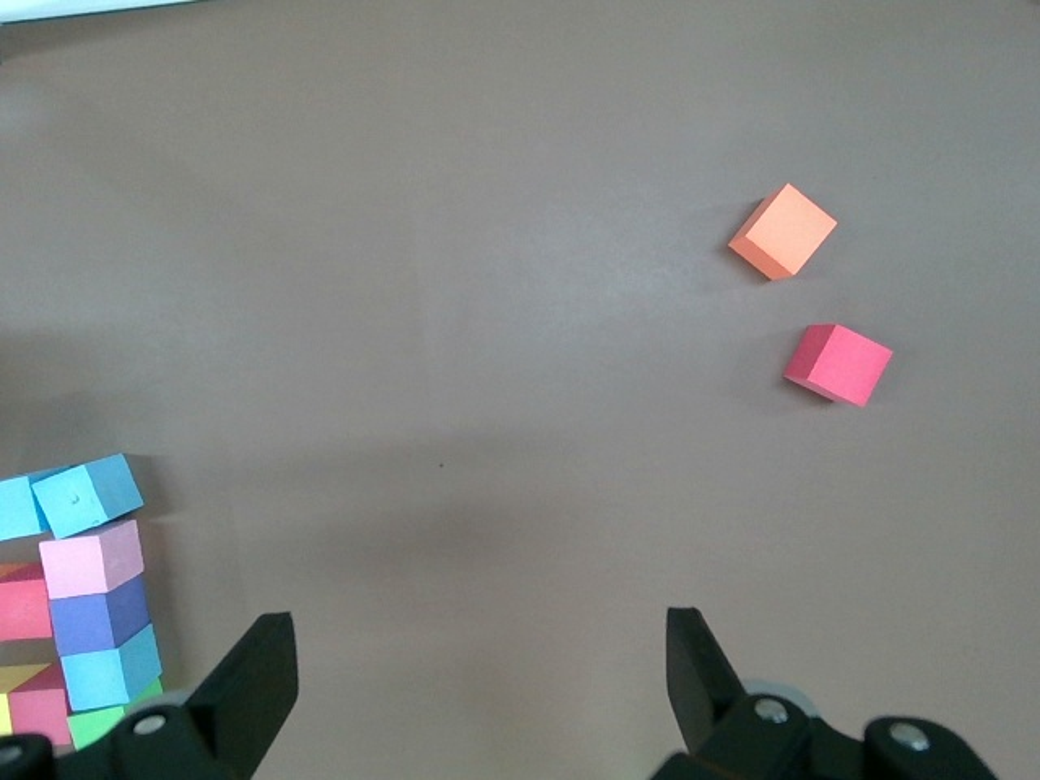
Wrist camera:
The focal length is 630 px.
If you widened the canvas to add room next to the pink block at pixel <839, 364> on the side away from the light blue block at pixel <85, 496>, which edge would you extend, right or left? Right
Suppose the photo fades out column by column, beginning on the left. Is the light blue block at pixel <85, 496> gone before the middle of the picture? Yes
